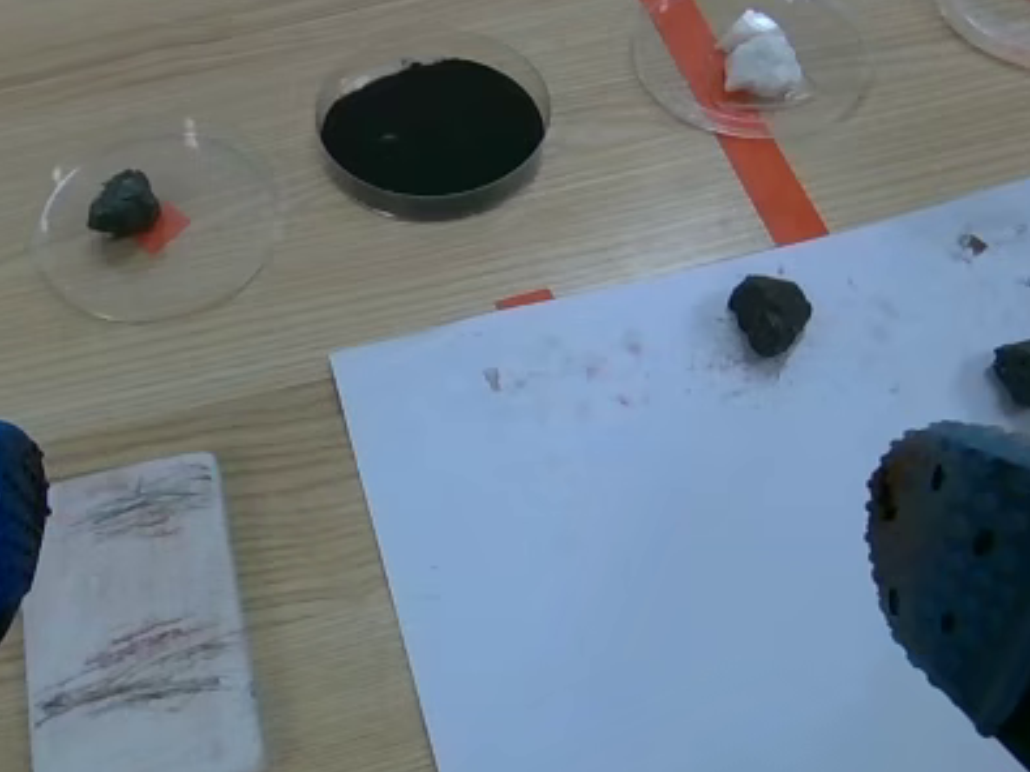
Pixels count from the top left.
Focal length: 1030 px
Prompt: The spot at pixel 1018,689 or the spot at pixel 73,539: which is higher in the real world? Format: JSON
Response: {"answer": "spot at pixel 1018,689"}

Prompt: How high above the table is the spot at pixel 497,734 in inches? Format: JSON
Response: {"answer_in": 0.0}

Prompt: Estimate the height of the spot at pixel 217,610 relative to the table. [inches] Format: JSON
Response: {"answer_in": 0.6}

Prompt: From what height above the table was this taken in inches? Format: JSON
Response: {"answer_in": 11.4}

